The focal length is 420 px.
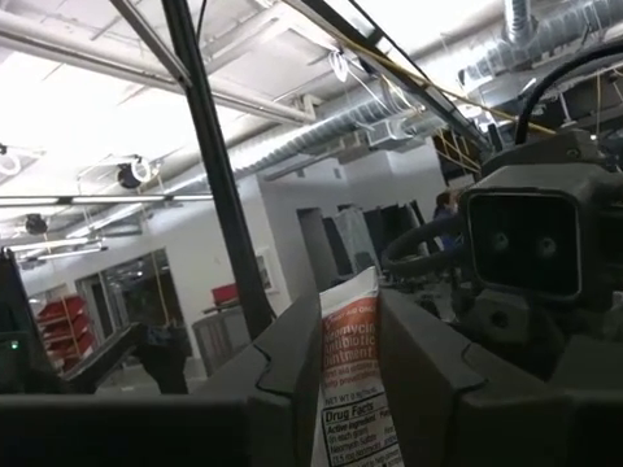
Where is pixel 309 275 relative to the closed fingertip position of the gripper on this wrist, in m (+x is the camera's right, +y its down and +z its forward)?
(-0.035, 0.543, 5.505)

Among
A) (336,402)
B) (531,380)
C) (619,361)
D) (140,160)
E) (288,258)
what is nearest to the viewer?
(531,380)

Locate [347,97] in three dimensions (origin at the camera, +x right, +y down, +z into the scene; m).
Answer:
(0.398, -1.505, 4.665)

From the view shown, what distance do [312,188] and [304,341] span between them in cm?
563.8

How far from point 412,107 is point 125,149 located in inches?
125.88

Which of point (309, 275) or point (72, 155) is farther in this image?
point (309, 275)

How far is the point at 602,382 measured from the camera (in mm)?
115

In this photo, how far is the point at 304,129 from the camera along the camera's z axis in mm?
4825

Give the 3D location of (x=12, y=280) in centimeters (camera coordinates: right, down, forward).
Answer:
(-169.5, 26.9, 236.2)

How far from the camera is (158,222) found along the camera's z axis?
5.362m

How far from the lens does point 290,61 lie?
3.794 metres

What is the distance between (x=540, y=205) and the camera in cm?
15.7

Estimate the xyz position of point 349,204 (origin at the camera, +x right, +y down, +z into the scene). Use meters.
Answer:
(0.513, -0.390, 5.621)

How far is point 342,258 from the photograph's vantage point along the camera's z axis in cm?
547.6

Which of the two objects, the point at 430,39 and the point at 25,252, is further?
the point at 25,252

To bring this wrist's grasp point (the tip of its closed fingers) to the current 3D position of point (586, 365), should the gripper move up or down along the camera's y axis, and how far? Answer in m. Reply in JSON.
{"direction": "down", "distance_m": 0.020}

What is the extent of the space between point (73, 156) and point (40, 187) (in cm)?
53.0

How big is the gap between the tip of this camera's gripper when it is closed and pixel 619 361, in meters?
0.080

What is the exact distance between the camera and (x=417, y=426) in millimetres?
79

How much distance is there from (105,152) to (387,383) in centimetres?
479.9

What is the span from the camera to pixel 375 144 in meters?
5.563

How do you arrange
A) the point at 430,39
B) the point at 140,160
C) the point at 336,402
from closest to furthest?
the point at 336,402 → the point at 430,39 → the point at 140,160

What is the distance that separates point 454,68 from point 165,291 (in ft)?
13.709

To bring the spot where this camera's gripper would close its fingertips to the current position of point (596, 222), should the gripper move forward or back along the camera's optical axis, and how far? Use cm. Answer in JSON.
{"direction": "forward", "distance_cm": 3.9}

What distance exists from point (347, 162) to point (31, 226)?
390.1 centimetres

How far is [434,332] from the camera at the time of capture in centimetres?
7.9
